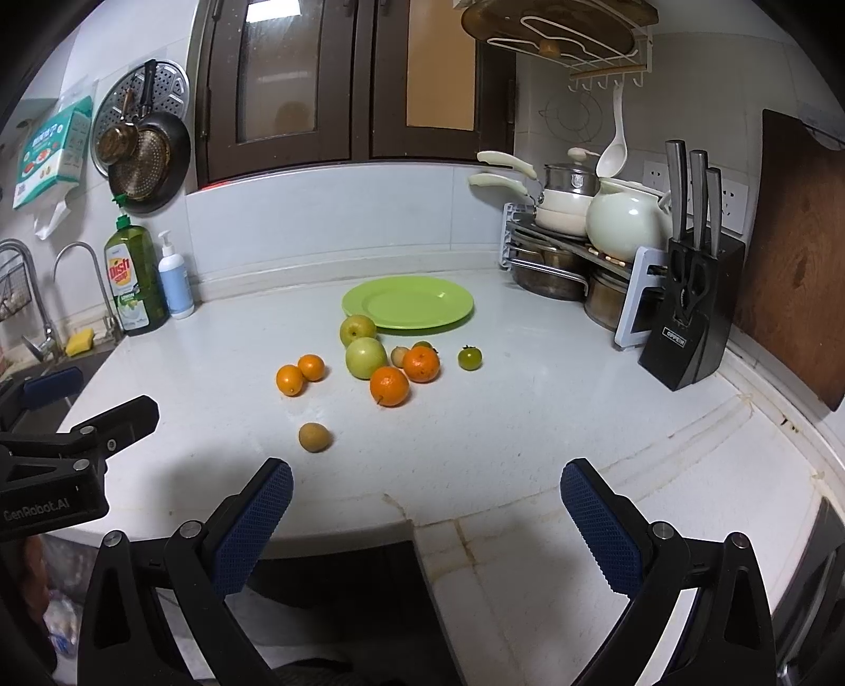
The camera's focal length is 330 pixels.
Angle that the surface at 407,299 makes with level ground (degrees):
2
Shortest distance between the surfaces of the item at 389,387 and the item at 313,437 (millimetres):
64
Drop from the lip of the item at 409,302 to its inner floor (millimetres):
15
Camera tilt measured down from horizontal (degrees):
30
